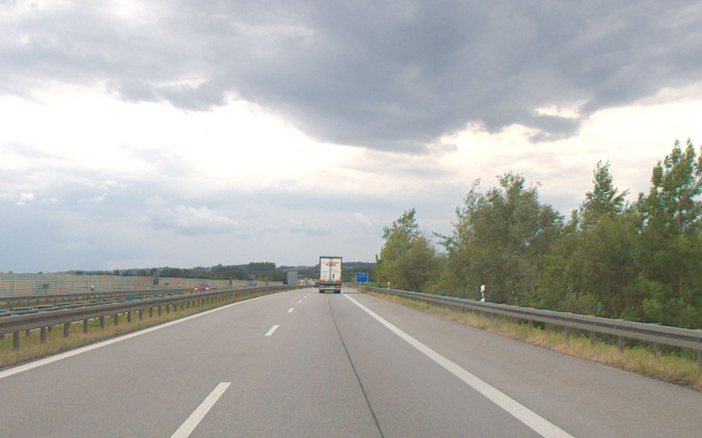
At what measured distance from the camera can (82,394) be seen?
12.5m

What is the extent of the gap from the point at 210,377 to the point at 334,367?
8.86ft

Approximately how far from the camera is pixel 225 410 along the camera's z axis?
36.4 feet

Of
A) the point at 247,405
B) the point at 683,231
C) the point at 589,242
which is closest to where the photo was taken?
the point at 247,405

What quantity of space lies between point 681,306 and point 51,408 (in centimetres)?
2767

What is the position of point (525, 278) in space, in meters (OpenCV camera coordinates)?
(7.72, 2.50, 43.69)

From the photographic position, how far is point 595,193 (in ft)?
161

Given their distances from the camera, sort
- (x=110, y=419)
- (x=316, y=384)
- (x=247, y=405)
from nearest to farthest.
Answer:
1. (x=110, y=419)
2. (x=247, y=405)
3. (x=316, y=384)

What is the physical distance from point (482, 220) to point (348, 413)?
36.1 meters

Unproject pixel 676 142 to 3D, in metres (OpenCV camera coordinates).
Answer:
(11.20, -2.51, 34.29)

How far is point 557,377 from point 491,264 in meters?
30.5

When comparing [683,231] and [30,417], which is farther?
[683,231]

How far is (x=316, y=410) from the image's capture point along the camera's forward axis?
11.3 meters

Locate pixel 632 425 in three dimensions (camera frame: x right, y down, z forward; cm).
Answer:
(298, 208, 1039)

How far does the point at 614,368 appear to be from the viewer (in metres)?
17.0

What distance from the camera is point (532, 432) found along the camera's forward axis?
981 cm

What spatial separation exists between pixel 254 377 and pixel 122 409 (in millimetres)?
3687

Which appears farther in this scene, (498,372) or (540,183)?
(540,183)

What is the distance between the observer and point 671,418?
10816 mm

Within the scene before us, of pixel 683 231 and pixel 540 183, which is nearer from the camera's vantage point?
pixel 683 231

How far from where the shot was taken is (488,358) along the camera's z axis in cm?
1893

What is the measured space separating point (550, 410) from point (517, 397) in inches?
49.4

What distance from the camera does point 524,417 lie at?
35.6ft
